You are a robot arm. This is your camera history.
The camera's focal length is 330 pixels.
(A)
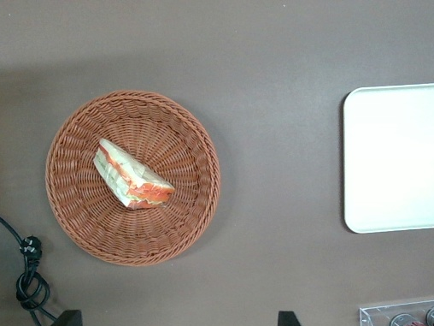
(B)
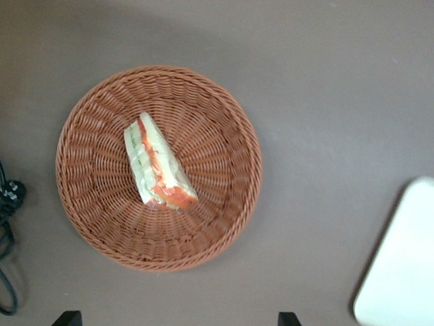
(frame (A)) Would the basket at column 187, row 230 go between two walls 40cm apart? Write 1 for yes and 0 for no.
1
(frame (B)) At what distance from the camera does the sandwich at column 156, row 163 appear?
The sandwich at column 156, row 163 sits 41.8cm from the camera.
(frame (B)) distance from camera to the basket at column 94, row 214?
The estimated depth of the basket at column 94, row 214 from the camera is 50.3cm.
